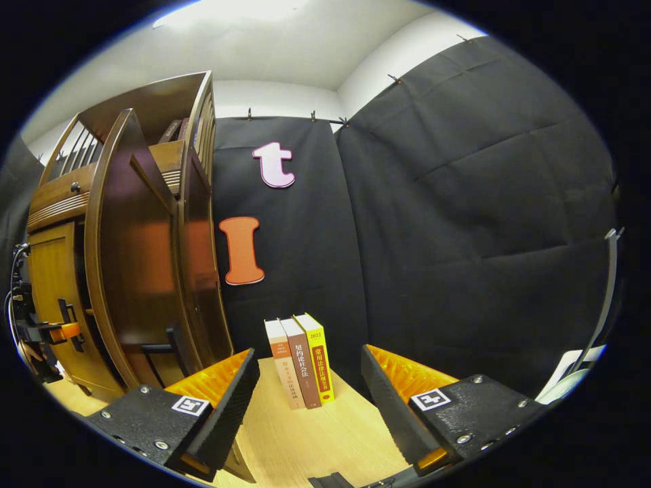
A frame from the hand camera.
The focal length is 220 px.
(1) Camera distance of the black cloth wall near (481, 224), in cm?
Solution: 57.2
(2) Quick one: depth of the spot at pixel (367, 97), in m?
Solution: 1.749
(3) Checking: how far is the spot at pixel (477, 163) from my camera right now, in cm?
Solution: 53.8
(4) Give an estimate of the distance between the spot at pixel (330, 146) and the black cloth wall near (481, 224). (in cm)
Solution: 94.6
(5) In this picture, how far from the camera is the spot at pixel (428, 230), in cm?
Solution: 76.6
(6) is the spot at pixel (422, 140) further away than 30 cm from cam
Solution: Yes.
